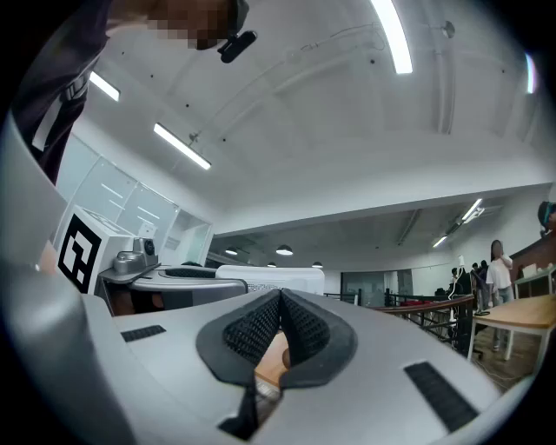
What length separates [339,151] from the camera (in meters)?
2.498

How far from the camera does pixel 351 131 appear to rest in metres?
2.302

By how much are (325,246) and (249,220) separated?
5.165m

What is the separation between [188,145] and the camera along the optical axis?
2.094 metres

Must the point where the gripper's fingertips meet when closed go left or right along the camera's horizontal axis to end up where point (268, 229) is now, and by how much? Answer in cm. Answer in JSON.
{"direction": "left", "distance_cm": 24.2}

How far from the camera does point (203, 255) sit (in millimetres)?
3435

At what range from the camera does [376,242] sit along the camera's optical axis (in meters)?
5.677

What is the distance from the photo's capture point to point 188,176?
3531 mm

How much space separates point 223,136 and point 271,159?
1364 millimetres

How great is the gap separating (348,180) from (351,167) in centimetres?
32.7

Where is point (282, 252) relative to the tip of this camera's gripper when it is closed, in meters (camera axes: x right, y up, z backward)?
(0.124, -0.977, -4.232)

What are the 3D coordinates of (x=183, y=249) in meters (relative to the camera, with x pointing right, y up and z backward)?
(-2.920, -0.856, -3.453)

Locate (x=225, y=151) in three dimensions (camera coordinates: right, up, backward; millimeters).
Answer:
(-1466, 1914, -3179)

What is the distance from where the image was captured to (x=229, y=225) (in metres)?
3.547

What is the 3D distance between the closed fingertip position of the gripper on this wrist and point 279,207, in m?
2.648

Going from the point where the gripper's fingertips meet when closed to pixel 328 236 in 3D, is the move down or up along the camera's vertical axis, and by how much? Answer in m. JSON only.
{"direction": "down", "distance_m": 0.641}

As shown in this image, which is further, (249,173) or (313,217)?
(249,173)

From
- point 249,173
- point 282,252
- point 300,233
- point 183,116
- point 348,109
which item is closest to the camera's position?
point 348,109

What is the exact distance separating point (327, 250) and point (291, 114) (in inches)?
264.01

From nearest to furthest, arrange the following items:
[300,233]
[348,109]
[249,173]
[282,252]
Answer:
[348,109] < [249,173] < [282,252] < [300,233]

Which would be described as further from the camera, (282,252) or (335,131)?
(282,252)

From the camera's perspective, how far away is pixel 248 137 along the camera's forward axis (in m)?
2.819

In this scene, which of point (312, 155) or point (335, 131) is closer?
point (335, 131)

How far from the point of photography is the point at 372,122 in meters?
1.990

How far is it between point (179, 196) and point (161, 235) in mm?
1214

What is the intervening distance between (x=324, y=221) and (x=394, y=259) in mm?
6062

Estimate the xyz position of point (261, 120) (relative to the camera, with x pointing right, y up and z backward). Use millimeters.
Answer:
(-395, 2202, -2417)
